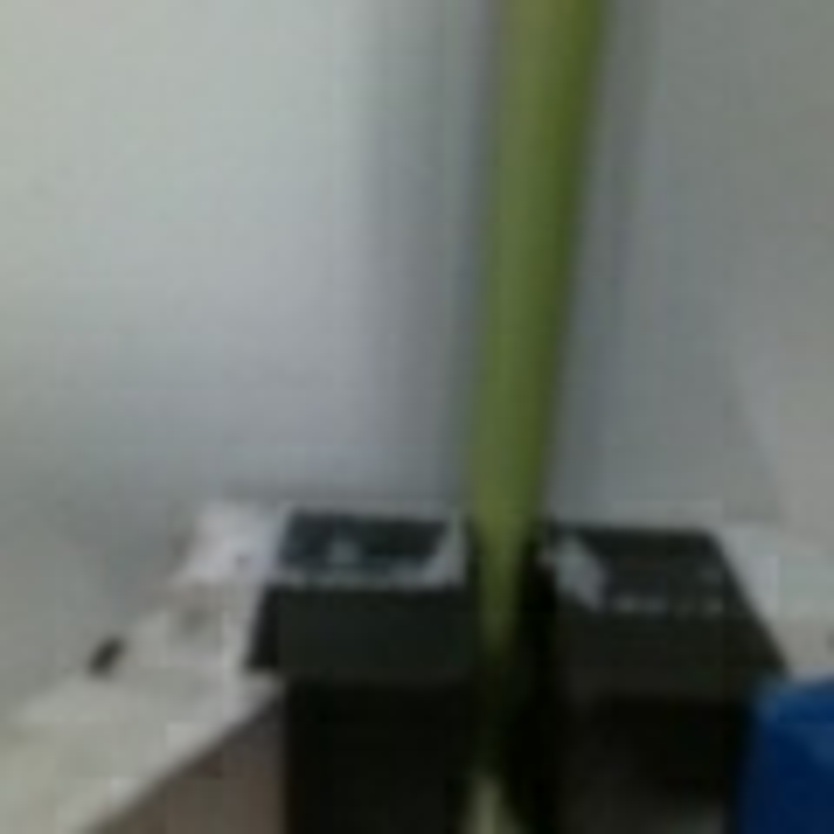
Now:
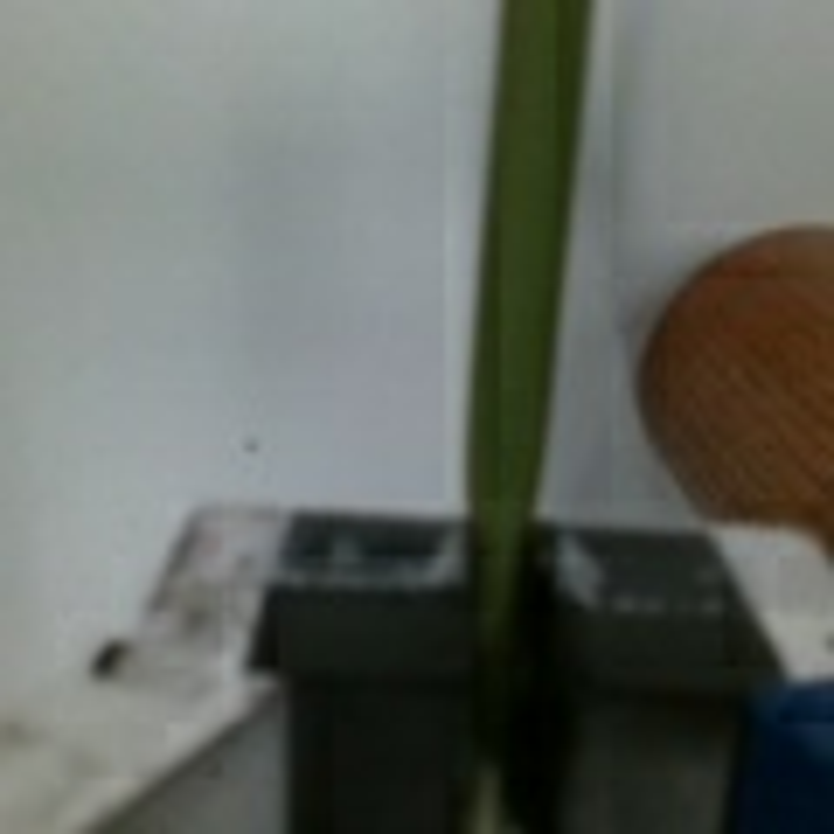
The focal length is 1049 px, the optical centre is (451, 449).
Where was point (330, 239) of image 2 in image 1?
out of view
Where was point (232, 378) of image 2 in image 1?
out of view
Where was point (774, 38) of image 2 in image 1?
out of view
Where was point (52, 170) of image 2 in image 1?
out of view
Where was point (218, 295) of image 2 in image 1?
out of view
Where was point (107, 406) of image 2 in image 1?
out of view
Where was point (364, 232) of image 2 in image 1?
out of view
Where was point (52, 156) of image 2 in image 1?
out of view
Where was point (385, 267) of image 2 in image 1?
out of view
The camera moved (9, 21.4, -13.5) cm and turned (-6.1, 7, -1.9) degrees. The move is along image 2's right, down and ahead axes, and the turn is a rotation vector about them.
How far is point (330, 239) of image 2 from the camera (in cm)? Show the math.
Same point in image 1: out of view, so can't triangulate
Depth by eye ≈ 28.3 cm
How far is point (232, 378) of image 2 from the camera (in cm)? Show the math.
Same point in image 1: out of view, so can't triangulate
Depth by eye ≈ 29.6 cm
